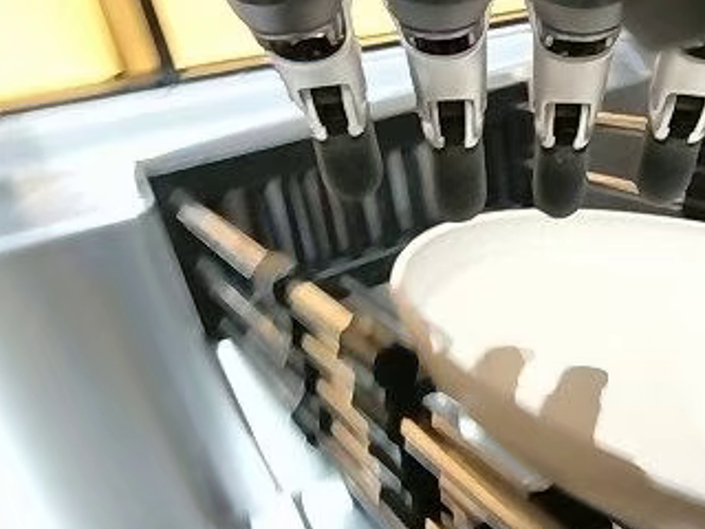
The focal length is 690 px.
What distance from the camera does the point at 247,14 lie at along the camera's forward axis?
0.338 feet

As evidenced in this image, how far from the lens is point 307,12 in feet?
0.328

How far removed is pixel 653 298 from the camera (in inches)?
9.12

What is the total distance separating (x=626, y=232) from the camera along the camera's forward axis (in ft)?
0.827

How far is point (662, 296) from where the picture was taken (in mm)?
233
